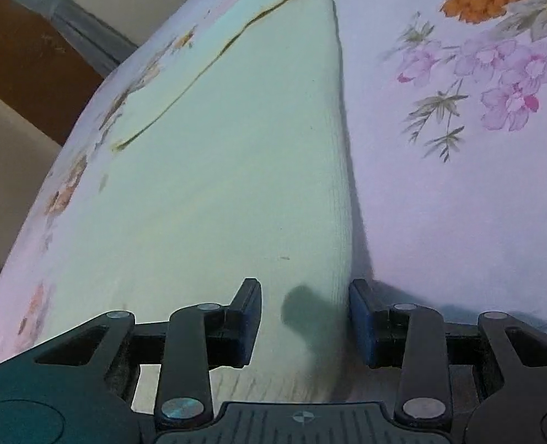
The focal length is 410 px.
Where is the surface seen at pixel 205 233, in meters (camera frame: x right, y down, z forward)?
(-0.042, 0.008, 0.253)

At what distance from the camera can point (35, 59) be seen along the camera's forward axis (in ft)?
6.868

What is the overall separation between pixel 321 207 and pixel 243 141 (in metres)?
0.114

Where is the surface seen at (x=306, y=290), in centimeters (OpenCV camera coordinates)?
(1.4, 2.9, 17.1)

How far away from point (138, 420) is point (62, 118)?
286.5 centimetres

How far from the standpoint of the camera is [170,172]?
0.356 m

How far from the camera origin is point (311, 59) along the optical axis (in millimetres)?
281

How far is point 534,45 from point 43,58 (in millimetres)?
2639

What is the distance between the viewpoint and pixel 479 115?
0.505ft

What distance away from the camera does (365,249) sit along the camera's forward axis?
0.537ft

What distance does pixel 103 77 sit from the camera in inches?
85.15

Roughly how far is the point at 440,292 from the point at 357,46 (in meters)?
0.183

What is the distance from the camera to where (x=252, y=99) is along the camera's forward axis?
312 mm

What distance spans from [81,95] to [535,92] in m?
2.624

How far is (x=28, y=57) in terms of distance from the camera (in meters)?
2.079

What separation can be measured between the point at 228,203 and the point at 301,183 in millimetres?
60

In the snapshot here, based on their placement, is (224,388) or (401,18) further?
(401,18)

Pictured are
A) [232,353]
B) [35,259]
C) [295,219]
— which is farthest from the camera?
[35,259]

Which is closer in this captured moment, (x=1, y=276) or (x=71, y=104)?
(x=1, y=276)

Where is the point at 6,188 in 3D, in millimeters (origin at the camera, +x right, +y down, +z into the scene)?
(-1776, -186, 2298)

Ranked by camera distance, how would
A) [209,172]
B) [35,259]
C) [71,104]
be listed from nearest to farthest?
1. [209,172]
2. [35,259]
3. [71,104]

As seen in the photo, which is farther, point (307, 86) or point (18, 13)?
point (18, 13)

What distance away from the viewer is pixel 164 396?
0.207 feet
